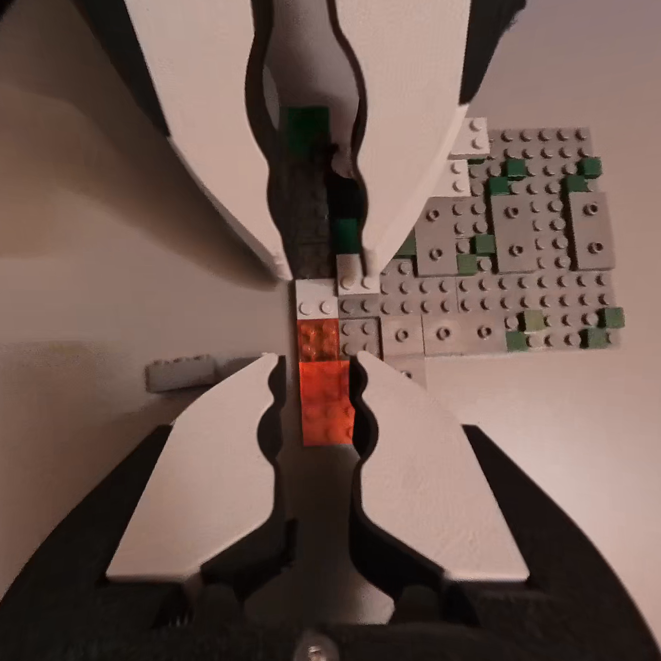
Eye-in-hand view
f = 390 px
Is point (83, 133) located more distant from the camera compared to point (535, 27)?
no
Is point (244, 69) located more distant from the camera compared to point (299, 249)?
no
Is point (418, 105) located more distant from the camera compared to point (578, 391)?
no
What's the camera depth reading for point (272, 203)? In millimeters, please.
Maybe 119 mm.
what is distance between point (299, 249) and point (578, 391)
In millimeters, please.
Estimated: 125 mm.
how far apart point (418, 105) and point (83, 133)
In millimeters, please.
Just about 148 mm.
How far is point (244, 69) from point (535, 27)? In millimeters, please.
Roughly 171 mm.
